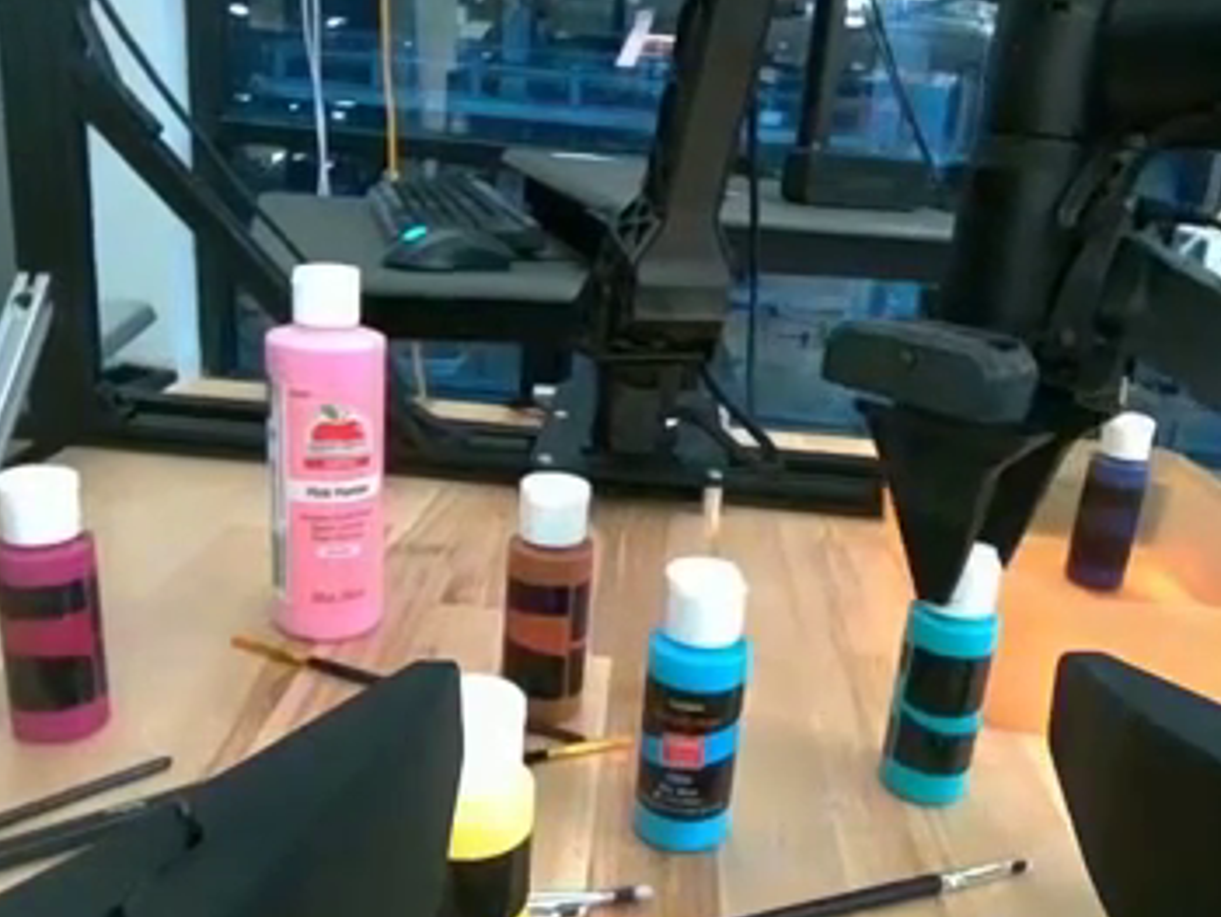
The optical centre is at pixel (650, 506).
Q: Estimate where the tall pink bottle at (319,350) is relative to the camera in 3D, returning x, y, z in cm with axes x right, y down, z forward.
A: -14.4, -6.2, 46.5
